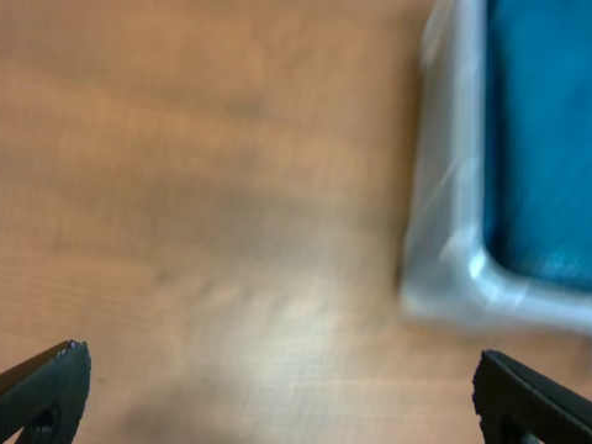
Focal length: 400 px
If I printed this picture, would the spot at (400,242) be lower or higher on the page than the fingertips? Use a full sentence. In the picture, the spot at (400,242) appears higher than the fingertips.
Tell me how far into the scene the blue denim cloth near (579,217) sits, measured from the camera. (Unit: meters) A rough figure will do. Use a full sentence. The blue denim cloth near (579,217) has a depth from the camera of 0.25 metres.
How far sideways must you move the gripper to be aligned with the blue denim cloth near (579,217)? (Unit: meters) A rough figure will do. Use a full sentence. The lateral move that lines the hand up with the blue denim cloth near (579,217) is 0.19 metres to the right.
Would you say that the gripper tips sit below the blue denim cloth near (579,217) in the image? Yes.
